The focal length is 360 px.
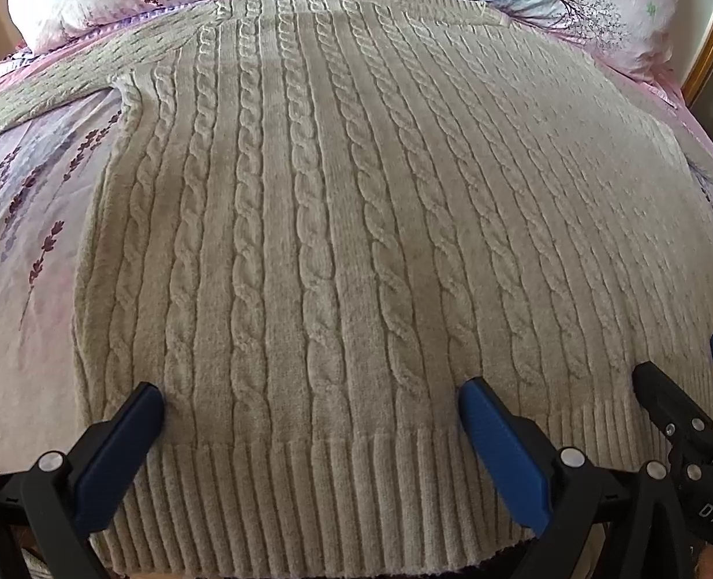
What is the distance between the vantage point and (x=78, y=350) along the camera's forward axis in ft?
0.33

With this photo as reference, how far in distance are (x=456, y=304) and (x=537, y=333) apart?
3.7 centimetres

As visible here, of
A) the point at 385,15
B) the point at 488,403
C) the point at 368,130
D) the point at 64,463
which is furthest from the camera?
the point at 385,15

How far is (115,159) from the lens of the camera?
5.34 inches

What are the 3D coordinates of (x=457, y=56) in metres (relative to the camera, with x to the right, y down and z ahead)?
(0.086, -0.183, 0.230)

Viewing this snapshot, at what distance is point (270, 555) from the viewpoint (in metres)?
0.09

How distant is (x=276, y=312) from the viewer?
11.9 cm

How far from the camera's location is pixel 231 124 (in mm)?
160

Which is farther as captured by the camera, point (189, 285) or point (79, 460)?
point (189, 285)

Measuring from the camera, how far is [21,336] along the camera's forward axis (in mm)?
106

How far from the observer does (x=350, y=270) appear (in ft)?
0.41

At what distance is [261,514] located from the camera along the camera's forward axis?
0.09 m

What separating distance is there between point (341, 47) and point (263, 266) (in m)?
0.19

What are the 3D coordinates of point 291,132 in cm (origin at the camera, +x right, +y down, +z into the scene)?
(-3.0, -7.7, 15.9)

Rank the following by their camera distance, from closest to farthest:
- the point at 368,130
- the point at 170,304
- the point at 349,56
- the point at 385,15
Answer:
1. the point at 170,304
2. the point at 368,130
3. the point at 349,56
4. the point at 385,15

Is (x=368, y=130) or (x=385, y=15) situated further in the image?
(x=385, y=15)

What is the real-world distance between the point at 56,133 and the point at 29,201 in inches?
2.57

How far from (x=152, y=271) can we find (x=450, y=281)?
0.378 ft

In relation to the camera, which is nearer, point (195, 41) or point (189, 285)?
point (189, 285)

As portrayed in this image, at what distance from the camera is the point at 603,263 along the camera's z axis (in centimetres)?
14.9

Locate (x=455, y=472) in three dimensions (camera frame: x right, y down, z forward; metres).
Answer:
(0.033, 0.058, 0.101)

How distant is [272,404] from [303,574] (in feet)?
0.19

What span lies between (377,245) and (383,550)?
106 mm
